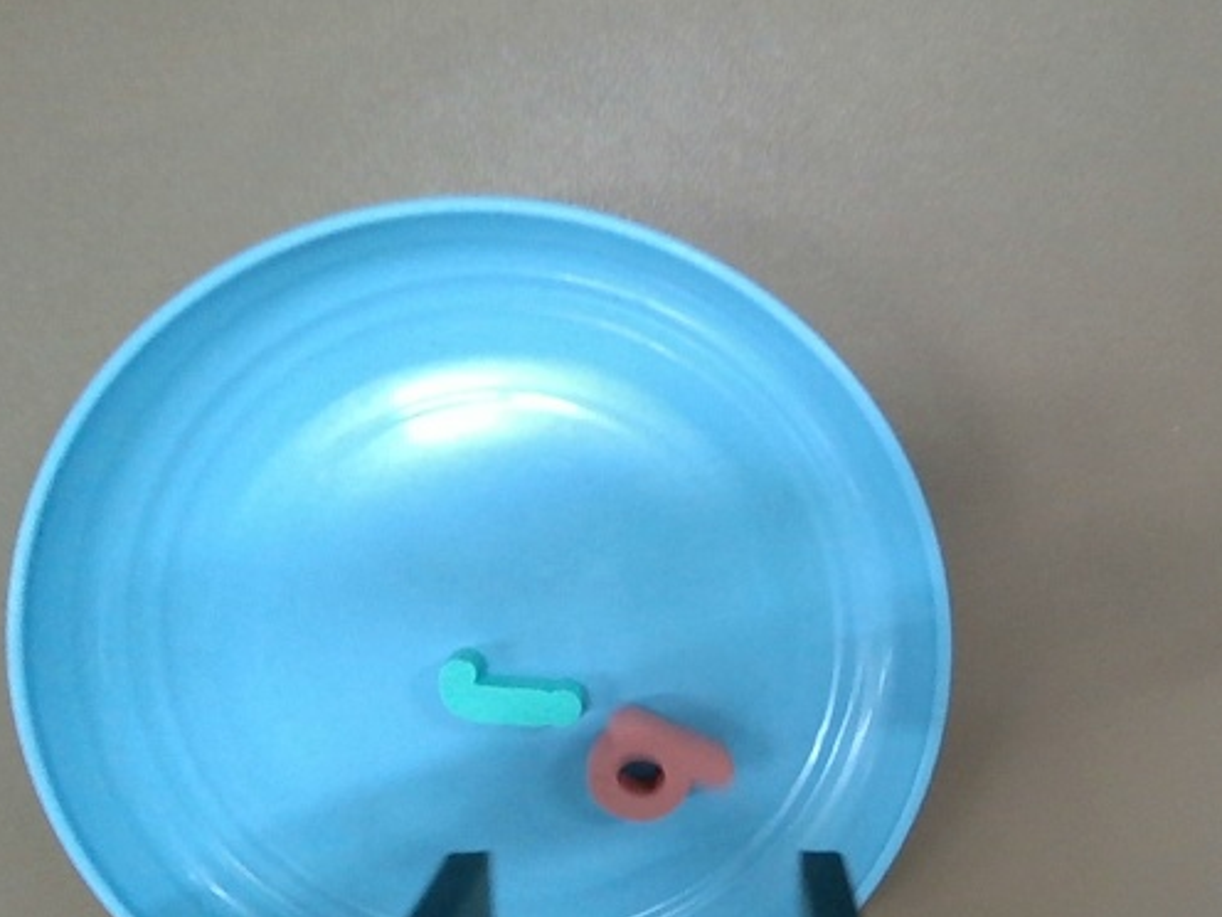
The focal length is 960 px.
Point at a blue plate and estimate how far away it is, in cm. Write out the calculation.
Pixel: (516, 430)
Edges: (31, 501), (933, 763)
Apparent span = sqrt((933 - 31)^2 + (763 - 501)^2) = 939 px
Actual span ≈ 19.6 cm
Depth = focal length * actual span / apparent span = 960 * 19.6 / 939 = 20.0 cm
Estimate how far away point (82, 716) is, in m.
0.205
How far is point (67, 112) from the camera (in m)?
0.200
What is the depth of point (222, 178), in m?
0.205
